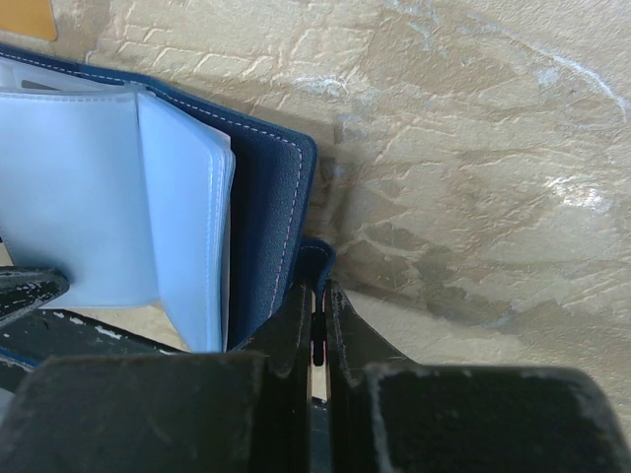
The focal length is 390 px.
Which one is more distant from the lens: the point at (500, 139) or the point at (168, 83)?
Ranking the point at (500, 139) and the point at (168, 83) by depth, the farther comes out as the point at (168, 83).
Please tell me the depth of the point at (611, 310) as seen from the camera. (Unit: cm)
The distance from the camera to the point at (611, 310) is 12.6 cm.
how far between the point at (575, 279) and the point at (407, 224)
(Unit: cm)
As the crow flies, the point at (575, 279) to the point at (407, 224) is 5.7 cm.
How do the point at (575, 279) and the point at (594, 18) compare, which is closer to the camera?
When the point at (575, 279) and the point at (594, 18) are compared by distance to the camera, the closer is the point at (594, 18).
